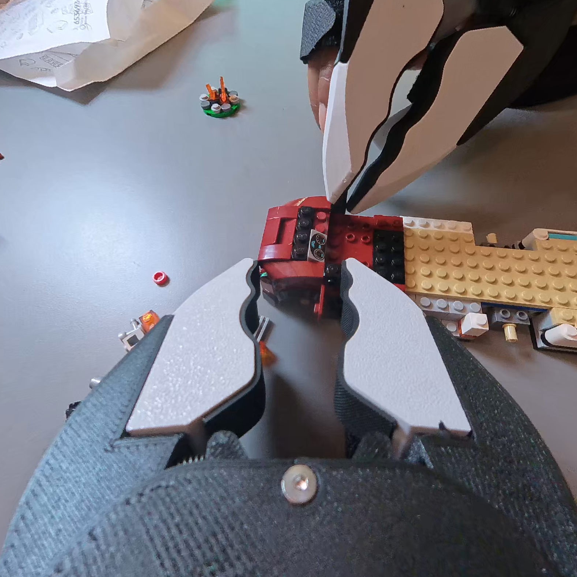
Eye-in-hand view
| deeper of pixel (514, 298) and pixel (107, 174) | pixel (107, 174) |
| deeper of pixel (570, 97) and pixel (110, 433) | pixel (570, 97) |
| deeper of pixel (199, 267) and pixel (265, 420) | pixel (199, 267) |
